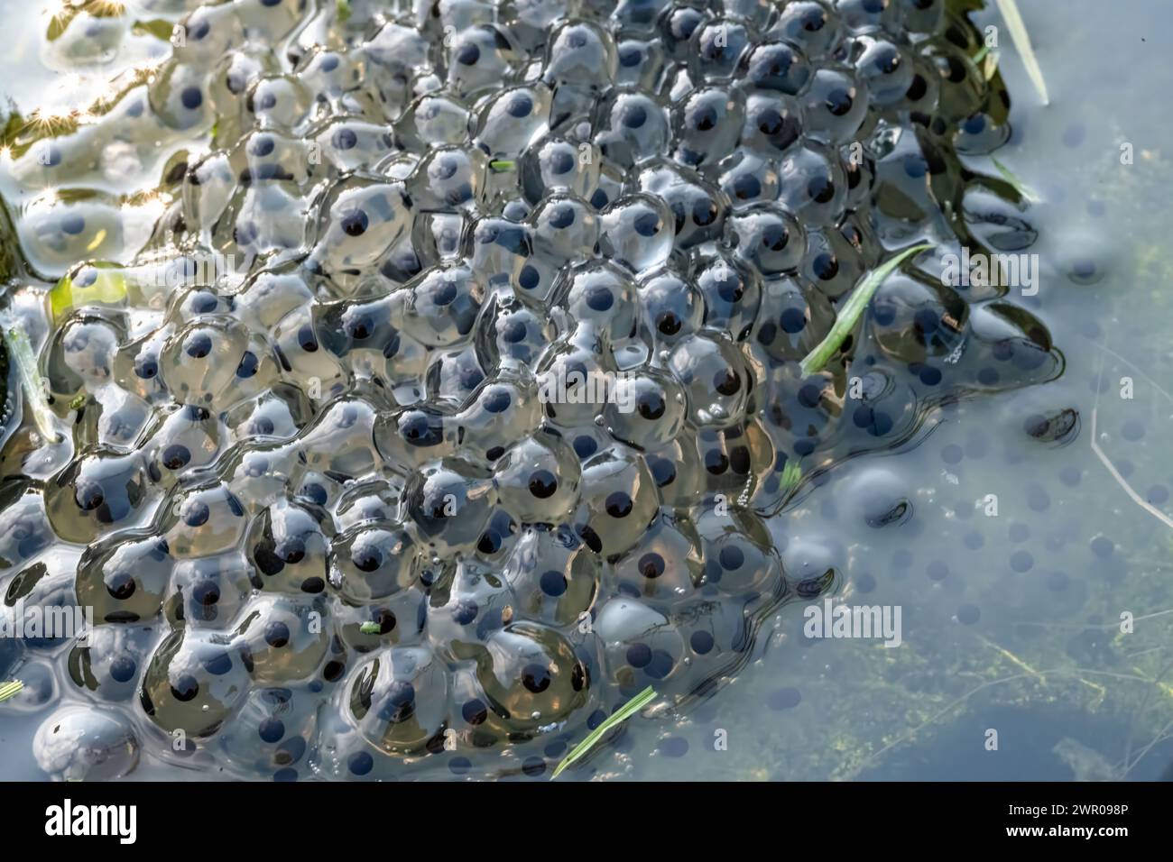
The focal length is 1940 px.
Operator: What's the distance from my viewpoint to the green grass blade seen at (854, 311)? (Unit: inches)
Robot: 15.1in.
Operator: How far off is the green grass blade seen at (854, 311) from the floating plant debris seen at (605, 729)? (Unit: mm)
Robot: 97mm.
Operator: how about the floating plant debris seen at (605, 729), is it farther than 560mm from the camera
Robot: No.
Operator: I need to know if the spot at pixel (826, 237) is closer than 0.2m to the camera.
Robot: No.
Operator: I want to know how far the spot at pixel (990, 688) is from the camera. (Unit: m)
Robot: 0.357m.
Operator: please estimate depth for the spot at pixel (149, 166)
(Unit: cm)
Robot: 41.5cm.
